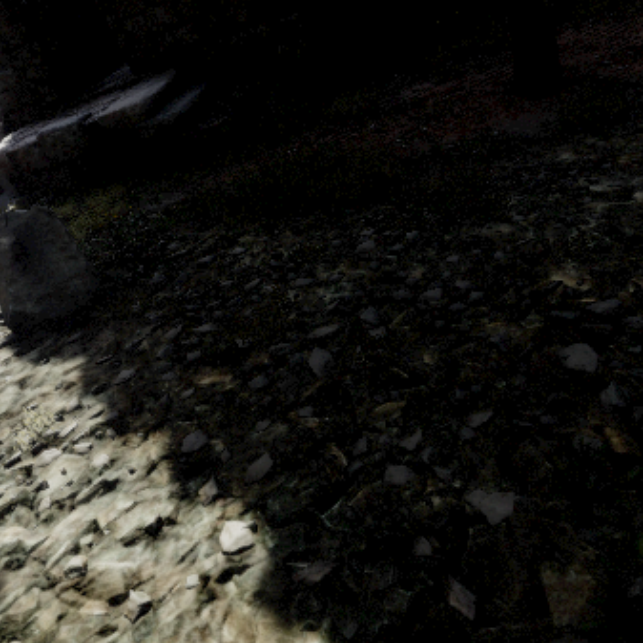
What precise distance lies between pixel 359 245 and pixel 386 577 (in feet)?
9.09

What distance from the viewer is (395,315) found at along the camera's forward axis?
3.66 metres

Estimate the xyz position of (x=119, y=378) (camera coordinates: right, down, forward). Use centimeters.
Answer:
(-128, 34, 398)

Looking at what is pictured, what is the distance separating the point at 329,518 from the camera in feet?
8.36

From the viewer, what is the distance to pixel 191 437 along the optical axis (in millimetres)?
3205

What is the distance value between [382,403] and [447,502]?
0.69 meters

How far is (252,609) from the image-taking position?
2.31 meters

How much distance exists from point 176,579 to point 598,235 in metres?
3.02

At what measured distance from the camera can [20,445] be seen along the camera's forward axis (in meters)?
3.58

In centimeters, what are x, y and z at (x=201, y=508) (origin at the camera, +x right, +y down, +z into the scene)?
(-52, 81, 281)

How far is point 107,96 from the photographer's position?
36.1ft

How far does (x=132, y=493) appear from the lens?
303 centimetres

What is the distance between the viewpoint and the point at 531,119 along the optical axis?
593 cm

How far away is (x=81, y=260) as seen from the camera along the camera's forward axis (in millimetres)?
5104

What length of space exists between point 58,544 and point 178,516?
1.88 ft

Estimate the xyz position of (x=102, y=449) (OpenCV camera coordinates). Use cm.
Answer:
(-117, 67, 341)
